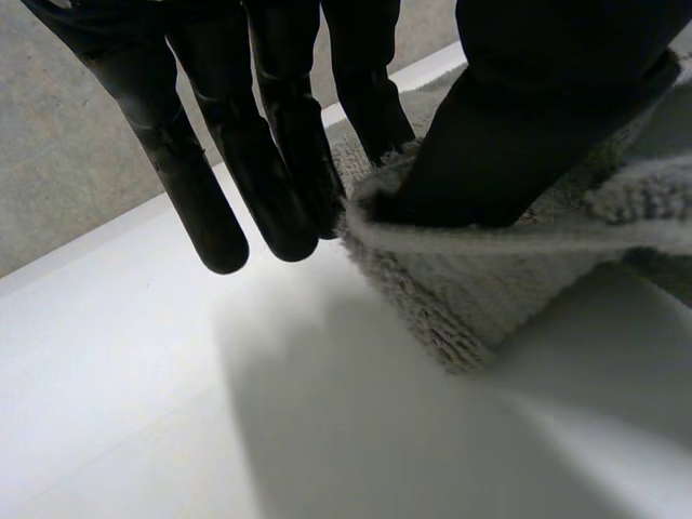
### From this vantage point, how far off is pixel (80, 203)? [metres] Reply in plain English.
Pixel (80, 203) is at a depth of 0.606 m.

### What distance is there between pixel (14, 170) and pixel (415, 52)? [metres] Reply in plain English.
The distance separating pixel (14, 170) and pixel (415, 52) is roughly 0.632 m.

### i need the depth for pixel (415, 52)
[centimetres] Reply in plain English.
The distance from the camera to pixel (415, 52) is 72.5 cm.

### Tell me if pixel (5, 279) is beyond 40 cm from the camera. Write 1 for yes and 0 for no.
1

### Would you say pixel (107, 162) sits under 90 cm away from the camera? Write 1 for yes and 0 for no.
1

